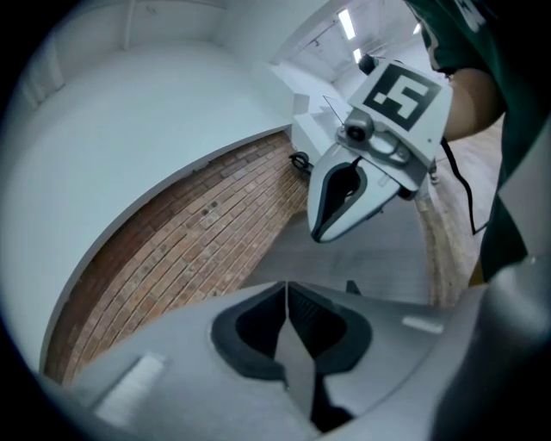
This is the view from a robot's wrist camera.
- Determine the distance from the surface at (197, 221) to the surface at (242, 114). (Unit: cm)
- 82.1 cm.
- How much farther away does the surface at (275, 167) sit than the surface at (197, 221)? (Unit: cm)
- 42.6 cm.
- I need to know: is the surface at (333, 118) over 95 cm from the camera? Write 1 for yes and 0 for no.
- 1
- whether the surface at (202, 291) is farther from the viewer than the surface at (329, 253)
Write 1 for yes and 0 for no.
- 1
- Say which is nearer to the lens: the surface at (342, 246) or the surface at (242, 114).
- The surface at (342, 246).
